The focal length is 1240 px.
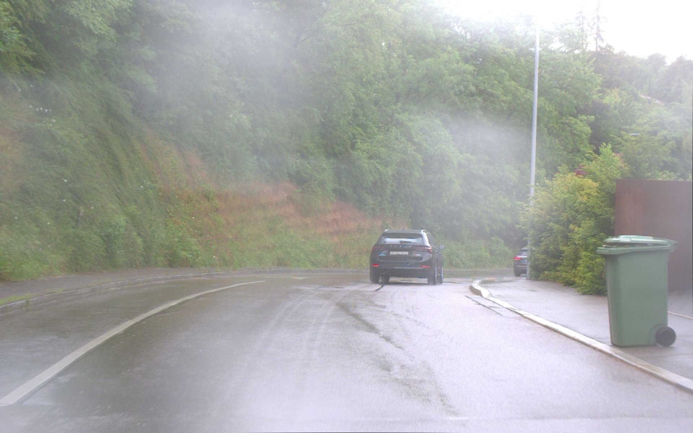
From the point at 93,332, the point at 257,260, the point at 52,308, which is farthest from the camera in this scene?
the point at 257,260

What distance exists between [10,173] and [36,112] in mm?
5036

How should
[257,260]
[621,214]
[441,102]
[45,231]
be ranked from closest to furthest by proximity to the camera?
[621,214] → [45,231] → [257,260] → [441,102]

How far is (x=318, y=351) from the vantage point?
12.0 m

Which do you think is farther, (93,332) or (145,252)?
(145,252)

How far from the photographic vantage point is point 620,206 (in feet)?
73.2

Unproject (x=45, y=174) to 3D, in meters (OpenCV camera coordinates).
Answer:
(-6.39, -0.81, 26.47)

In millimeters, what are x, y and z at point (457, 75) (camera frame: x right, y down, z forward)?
(6530, -7792, 70961)

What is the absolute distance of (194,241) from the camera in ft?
122

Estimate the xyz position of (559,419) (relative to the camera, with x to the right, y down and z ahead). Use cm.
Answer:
(146, 140, 839)

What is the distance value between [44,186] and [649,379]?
17.8 metres

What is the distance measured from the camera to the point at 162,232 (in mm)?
33685

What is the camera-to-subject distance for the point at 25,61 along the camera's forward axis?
26007 mm

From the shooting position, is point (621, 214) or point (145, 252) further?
point (145, 252)

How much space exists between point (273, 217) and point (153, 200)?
13.5m

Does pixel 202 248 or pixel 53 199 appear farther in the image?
pixel 202 248

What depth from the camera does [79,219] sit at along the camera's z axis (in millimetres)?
27392

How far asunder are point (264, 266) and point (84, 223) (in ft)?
40.7

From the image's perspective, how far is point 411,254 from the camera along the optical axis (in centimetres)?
3150

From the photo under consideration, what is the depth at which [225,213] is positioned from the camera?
43.4m

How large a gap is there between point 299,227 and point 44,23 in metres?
21.0

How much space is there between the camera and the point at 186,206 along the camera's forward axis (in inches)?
1529

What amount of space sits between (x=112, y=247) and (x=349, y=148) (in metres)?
31.7
